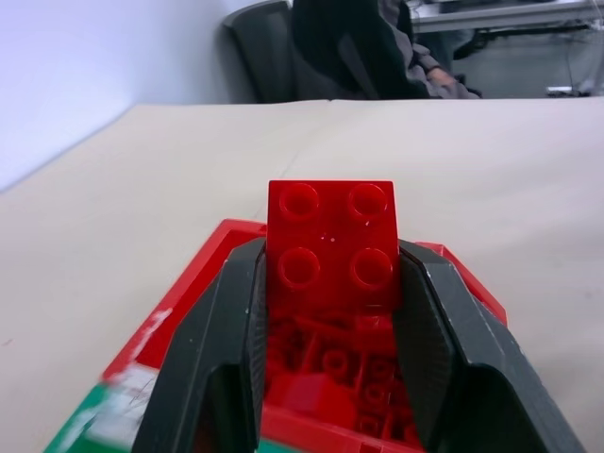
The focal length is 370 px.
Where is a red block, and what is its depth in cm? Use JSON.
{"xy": [332, 243], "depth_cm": 9.1}
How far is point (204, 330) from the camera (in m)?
0.065
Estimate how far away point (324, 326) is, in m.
0.230
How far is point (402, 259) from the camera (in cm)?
8.7
